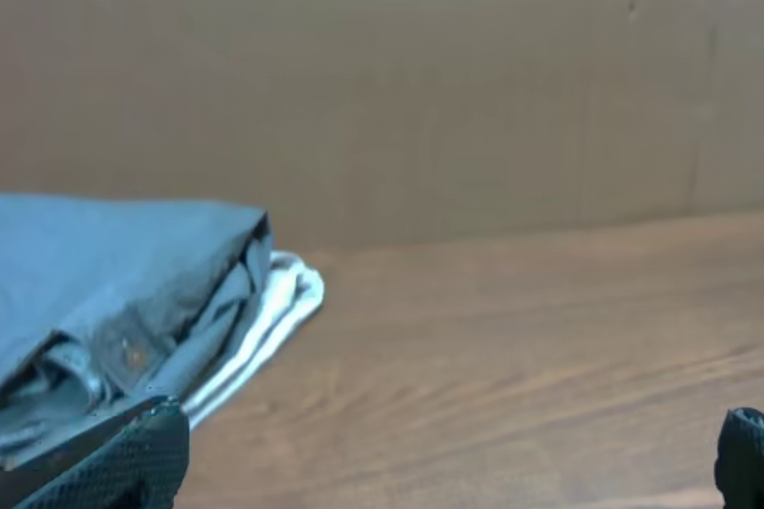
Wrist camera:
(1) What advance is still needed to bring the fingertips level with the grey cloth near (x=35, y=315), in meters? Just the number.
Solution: 0.232
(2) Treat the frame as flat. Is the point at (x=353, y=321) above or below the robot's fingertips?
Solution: above
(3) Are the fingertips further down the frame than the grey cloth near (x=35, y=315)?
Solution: yes
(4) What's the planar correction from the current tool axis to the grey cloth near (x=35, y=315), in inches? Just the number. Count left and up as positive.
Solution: (11.0, -5.4)
